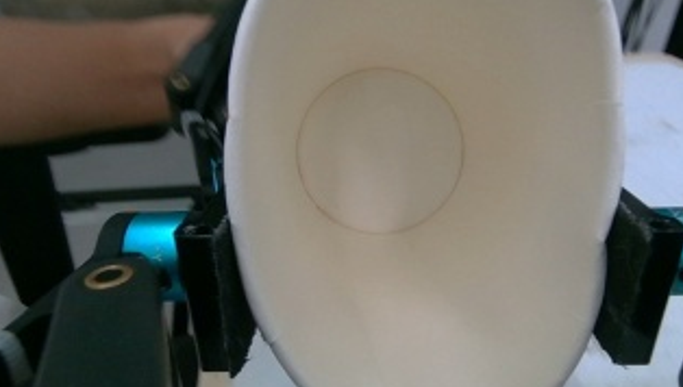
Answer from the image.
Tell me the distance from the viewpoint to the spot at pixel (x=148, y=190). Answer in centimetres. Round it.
173 centimetres
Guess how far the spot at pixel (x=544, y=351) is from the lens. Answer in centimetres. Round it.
9 centimetres
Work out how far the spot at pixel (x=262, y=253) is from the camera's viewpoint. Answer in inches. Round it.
3 inches
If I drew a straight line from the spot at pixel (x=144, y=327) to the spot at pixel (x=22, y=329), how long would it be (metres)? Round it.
0.03 metres
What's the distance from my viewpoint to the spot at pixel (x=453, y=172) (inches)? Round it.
5 inches
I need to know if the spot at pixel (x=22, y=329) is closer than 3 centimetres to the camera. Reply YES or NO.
NO
